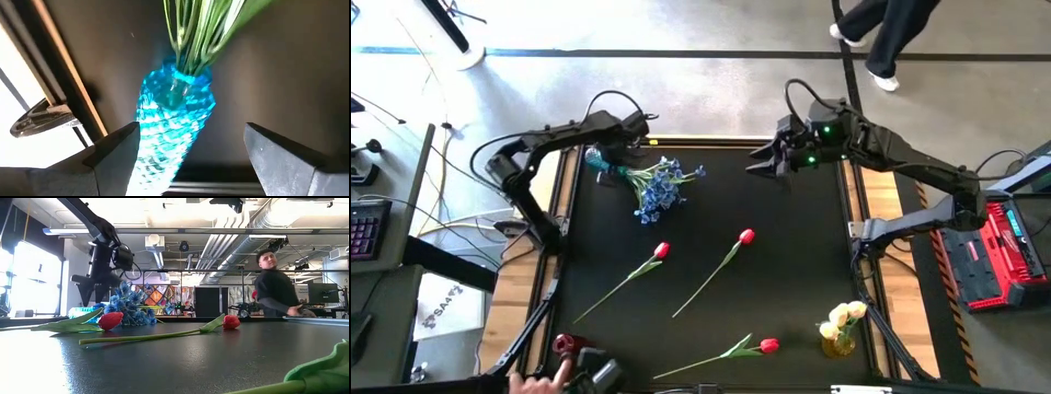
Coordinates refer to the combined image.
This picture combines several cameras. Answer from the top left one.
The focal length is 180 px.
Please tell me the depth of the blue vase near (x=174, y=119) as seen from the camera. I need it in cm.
11.7cm
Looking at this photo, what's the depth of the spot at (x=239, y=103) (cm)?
15.9cm
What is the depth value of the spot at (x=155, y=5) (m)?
0.127m
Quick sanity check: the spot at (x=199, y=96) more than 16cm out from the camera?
nope
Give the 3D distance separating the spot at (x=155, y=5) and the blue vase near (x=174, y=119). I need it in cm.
7.9cm
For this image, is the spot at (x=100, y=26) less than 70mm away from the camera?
nope
